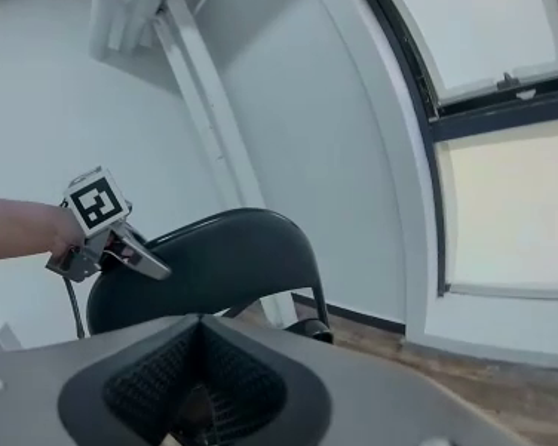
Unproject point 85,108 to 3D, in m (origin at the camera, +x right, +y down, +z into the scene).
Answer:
(-1.022, -0.641, 0.830)

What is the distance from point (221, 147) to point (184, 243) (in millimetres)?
858

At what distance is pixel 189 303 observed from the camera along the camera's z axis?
0.349 metres

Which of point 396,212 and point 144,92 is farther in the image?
point 144,92

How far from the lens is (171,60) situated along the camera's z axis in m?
0.943

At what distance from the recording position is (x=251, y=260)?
15.23 inches

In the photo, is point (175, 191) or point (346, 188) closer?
point (346, 188)

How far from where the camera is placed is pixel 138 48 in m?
1.020

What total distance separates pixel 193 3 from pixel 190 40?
406 millimetres

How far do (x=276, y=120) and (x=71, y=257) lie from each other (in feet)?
3.415

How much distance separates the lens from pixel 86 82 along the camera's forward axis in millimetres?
815

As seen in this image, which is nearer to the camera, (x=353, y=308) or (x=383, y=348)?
(x=383, y=348)

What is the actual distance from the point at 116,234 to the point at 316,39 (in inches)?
37.81

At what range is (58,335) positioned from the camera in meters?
0.760

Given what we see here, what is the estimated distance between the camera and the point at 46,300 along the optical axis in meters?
0.723

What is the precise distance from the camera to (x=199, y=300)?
35.7 centimetres

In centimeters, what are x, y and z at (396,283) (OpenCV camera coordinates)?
(55.1, 27.7, 103.8)

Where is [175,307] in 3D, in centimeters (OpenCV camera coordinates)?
(-16.5, 14.7, 33.8)

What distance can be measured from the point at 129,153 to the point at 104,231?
110.6 cm

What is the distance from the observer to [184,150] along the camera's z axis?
50.94 inches

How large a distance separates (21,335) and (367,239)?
182.2cm
